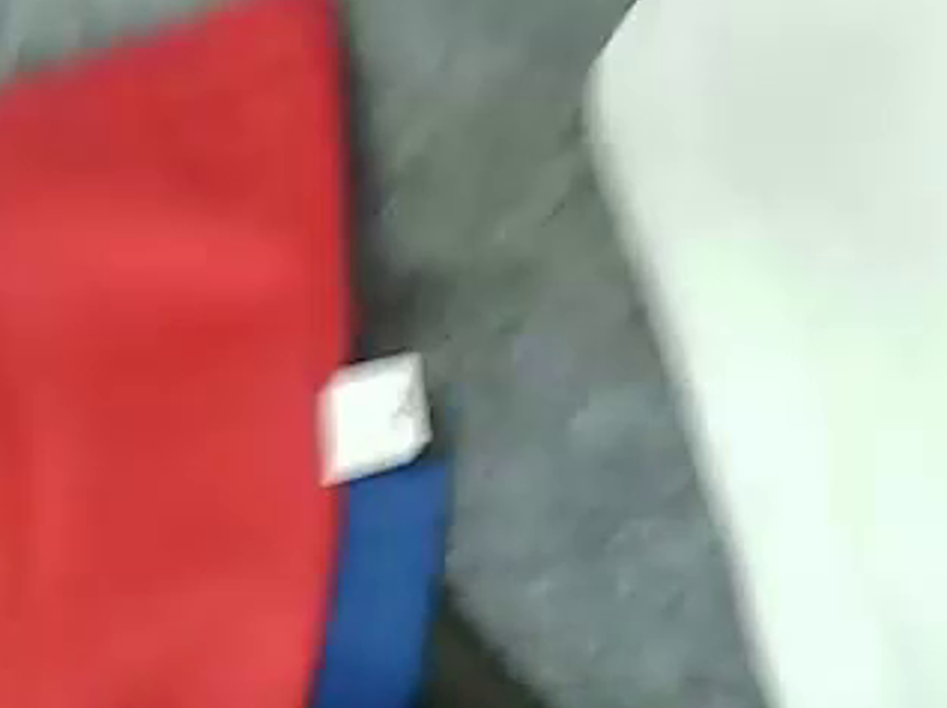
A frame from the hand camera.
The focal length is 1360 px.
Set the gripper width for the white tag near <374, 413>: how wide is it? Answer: ~16 mm.
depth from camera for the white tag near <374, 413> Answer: ~212 mm.
